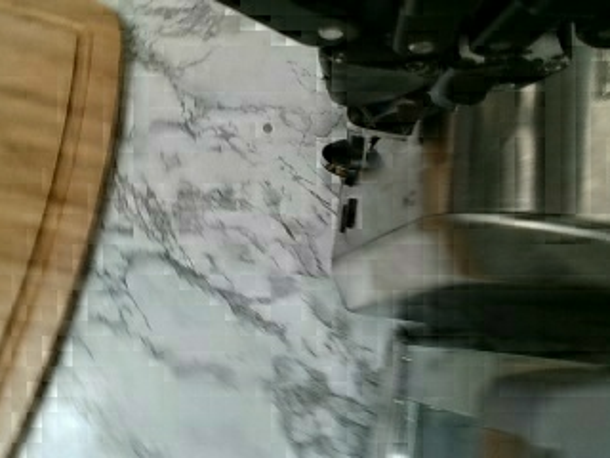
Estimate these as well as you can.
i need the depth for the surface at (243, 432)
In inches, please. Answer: 13.2 inches
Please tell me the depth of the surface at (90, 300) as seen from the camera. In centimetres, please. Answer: 33.3 centimetres
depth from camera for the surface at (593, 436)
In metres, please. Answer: 0.138 metres
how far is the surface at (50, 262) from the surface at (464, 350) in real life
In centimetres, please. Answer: 21.7 centimetres
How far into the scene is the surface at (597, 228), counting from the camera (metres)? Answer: 0.197 metres
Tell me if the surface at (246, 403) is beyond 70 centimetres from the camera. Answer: No
